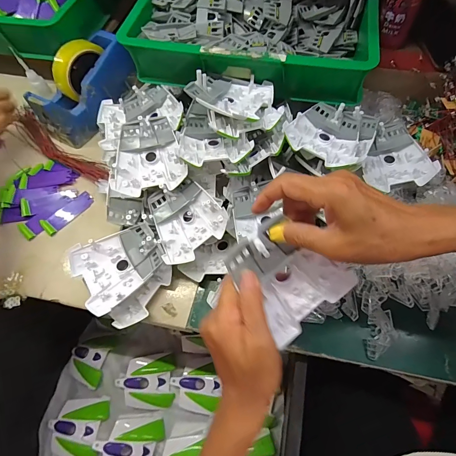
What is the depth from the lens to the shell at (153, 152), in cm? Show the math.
Edge pixels: (139, 121), (139, 197)
Physical size across the line of sight ~ 10.7 cm
Size in pixels = 197 - 121 = 76 px
Focal length ~ 310 px
Depth = focal length * physical size / size in pixels = 310 * 10.7 / 76 = 43.6 cm
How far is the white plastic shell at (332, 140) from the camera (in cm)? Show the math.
Edge pixels: (284, 130), (377, 130)
Physical size across the line of sight ~ 12.9 cm
Size in pixels = 377 - 284 = 93 px
Depth = focal length * physical size / size in pixels = 310 * 12.9 / 93 = 43.0 cm
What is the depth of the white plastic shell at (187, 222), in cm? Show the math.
Edge pixels: (164, 190), (193, 261)
Physical size across the line of sight ~ 10.4 cm
Size in pixels = sqrt((193 - 164)**2 + (261 - 190)**2) = 77 px
Depth = focal length * physical size / size in pixels = 310 * 10.4 / 77 = 41.9 cm
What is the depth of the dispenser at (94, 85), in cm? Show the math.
Edge pixels: (46, 126), (129, 54)
Physical size across the line of sight ~ 19.3 cm
Size in pixels = sqrt((129 - 46)**2 + (126 - 54)**2) = 110 px
Depth = focal length * physical size / size in pixels = 310 * 19.3 / 110 = 54.4 cm
